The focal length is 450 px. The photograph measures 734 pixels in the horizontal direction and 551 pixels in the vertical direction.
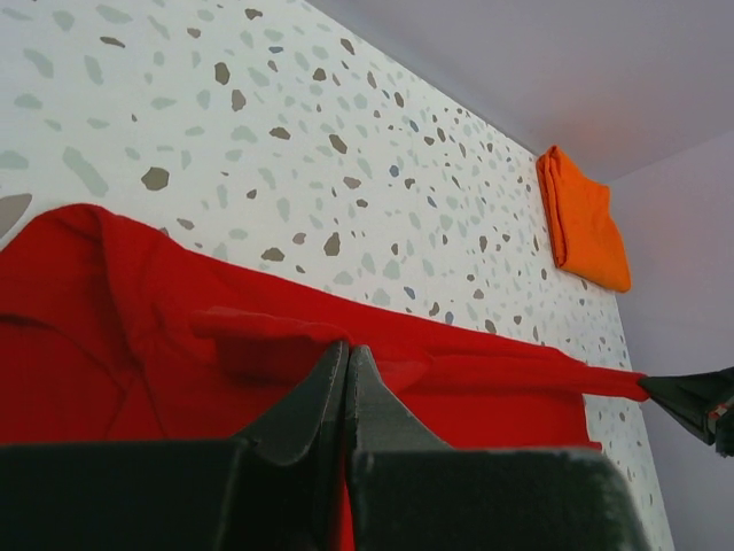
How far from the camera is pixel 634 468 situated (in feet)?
2.09

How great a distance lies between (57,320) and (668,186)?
0.91 metres

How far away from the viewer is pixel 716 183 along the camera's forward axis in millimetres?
736

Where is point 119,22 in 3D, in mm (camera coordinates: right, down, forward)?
(-170, -171, 295)

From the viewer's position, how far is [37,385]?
0.685ft

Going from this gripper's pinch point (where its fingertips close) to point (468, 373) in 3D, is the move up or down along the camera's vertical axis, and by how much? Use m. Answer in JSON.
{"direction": "down", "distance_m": 0.058}

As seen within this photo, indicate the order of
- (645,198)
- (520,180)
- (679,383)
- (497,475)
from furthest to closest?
1. (645,198)
2. (520,180)
3. (679,383)
4. (497,475)

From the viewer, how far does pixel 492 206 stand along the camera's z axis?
568 millimetres

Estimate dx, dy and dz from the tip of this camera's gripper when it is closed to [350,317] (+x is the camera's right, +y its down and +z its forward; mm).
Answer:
(-10, 5, 195)

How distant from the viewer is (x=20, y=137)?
0.779ft

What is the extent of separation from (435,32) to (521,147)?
0.24 metres

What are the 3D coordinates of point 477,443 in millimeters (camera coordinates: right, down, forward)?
(91, 145, 395)

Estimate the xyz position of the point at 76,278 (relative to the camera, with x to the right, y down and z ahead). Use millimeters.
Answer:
(-158, 0, 234)

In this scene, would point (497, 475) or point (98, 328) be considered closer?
point (497, 475)

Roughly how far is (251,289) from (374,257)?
0.13 meters

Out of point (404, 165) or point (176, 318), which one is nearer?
point (176, 318)

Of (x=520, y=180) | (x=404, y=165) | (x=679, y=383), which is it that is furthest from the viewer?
(x=520, y=180)

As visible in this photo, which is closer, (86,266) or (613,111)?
(86,266)

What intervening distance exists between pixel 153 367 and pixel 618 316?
75.5 centimetres

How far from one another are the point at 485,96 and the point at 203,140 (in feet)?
1.42

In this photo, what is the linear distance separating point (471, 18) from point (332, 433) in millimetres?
530

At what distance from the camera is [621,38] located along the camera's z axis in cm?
52.4

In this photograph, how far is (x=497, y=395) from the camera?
0.43 metres

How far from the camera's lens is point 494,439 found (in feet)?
1.35

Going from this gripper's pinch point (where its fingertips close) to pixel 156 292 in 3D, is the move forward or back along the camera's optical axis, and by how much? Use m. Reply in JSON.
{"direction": "forward", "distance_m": 0.096}

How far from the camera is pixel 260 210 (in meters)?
0.33

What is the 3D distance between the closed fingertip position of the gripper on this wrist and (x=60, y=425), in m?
0.16
